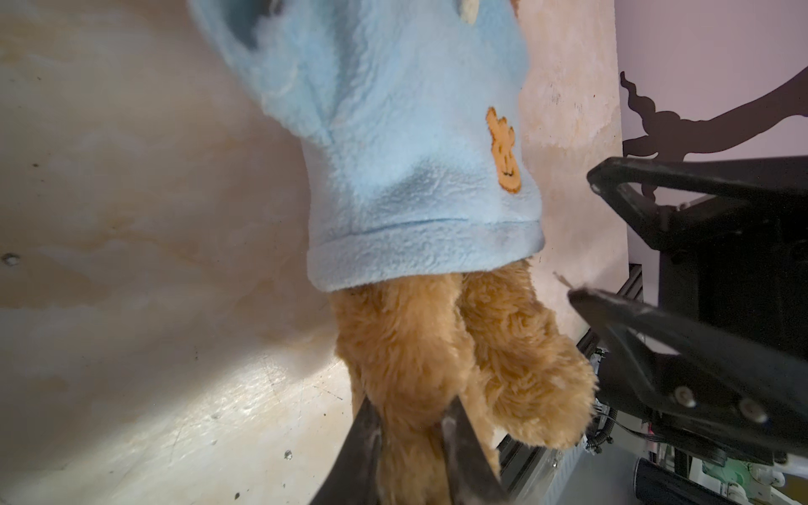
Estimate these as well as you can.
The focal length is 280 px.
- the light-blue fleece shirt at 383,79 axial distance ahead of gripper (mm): 18
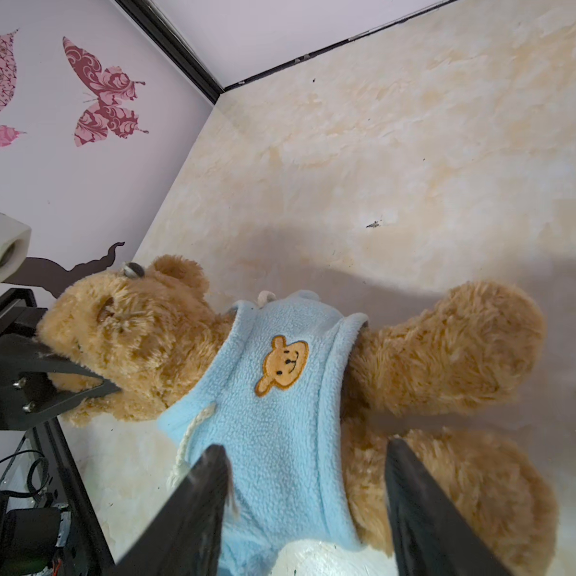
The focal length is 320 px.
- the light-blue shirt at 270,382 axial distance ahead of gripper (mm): 76
